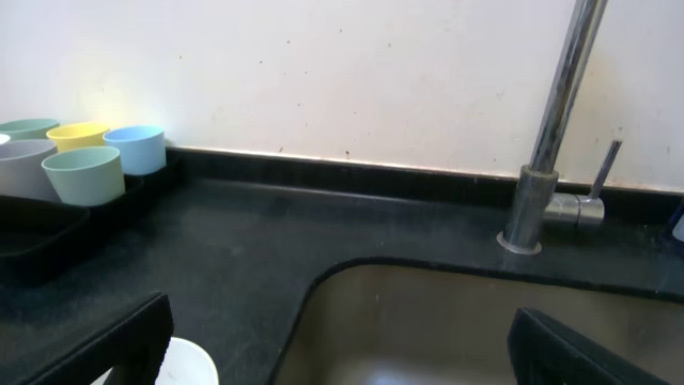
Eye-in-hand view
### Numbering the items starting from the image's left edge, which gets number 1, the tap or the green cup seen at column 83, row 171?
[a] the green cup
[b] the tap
a

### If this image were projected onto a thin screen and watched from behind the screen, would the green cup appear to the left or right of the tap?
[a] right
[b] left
a

